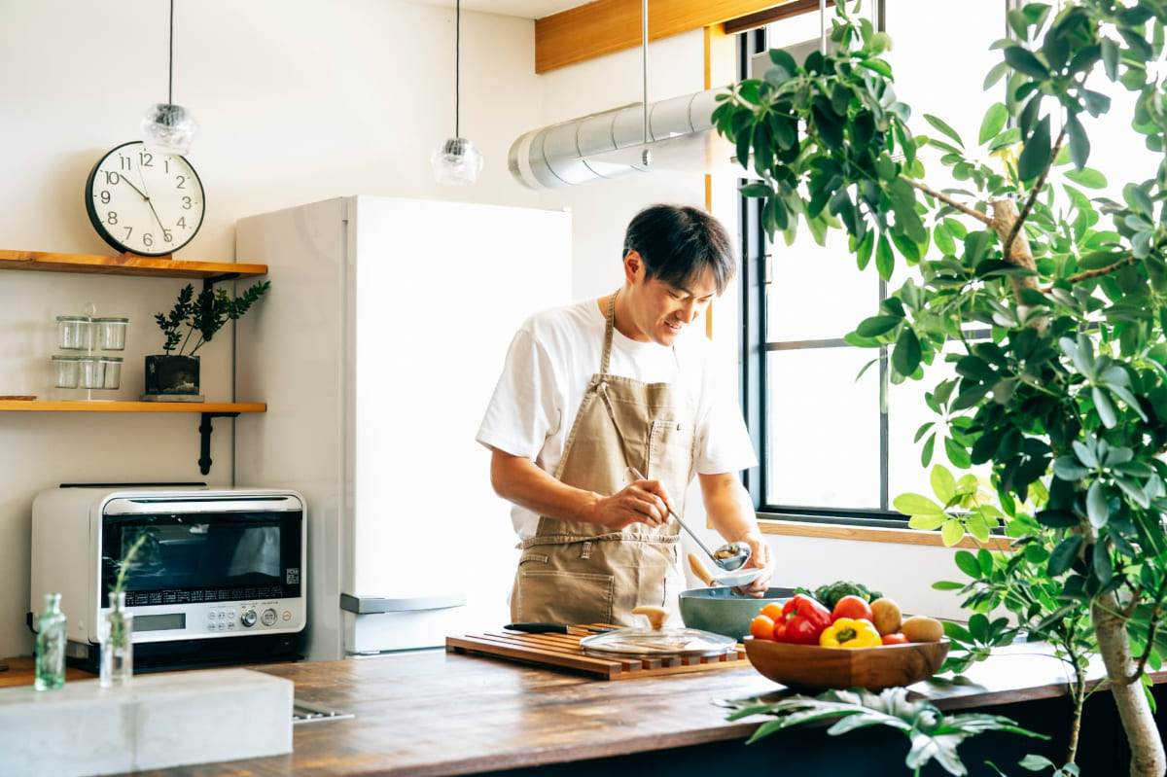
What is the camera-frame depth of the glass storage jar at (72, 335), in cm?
386.3
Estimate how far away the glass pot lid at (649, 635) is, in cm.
219.9
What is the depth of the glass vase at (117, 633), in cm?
150.7
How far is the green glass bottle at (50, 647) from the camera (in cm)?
147.4
